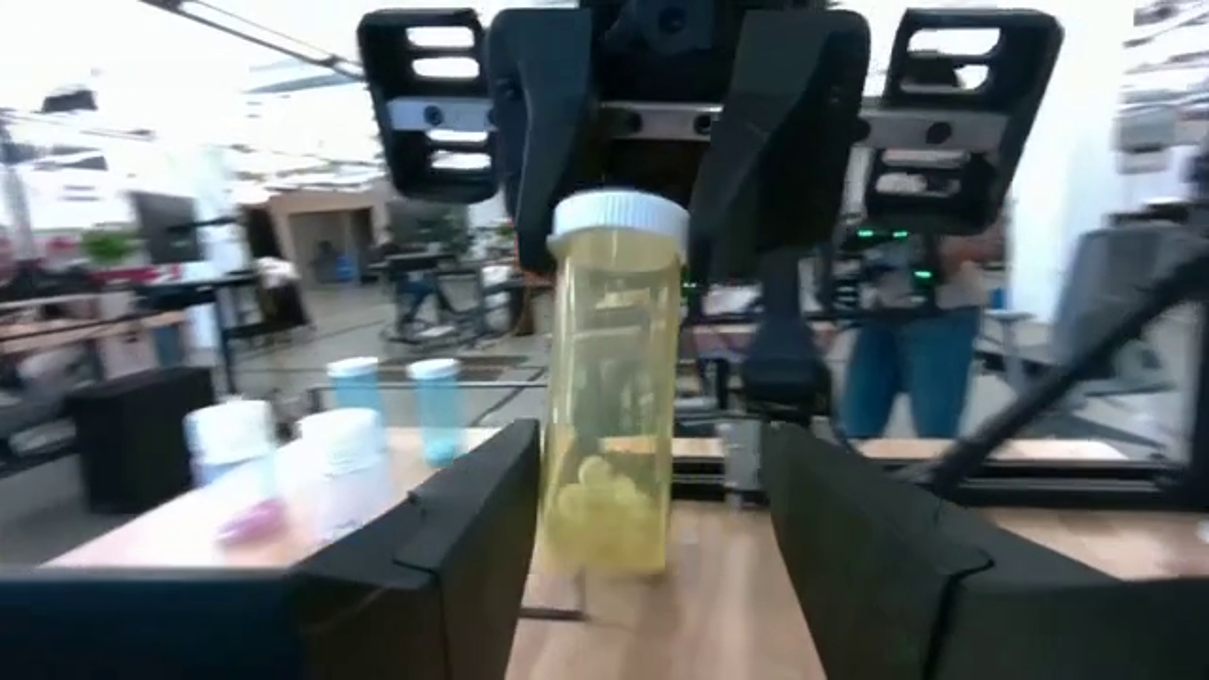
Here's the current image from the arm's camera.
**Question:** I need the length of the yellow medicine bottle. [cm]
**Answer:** 6.7 centimetres

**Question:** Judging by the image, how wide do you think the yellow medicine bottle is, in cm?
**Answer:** 2.1 centimetres

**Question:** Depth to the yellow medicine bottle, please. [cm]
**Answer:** 10.2 centimetres

